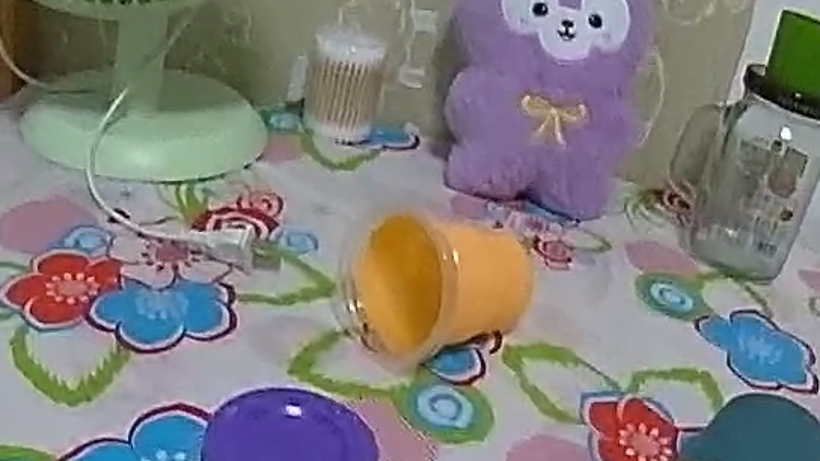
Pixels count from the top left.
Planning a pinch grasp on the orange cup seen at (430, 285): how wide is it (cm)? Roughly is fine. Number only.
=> 10
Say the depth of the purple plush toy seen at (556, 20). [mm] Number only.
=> 599
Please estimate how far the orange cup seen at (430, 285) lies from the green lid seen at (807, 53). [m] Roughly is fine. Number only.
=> 0.32
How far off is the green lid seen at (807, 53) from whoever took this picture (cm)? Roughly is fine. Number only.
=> 54
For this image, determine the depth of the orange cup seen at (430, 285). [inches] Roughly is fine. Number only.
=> 18
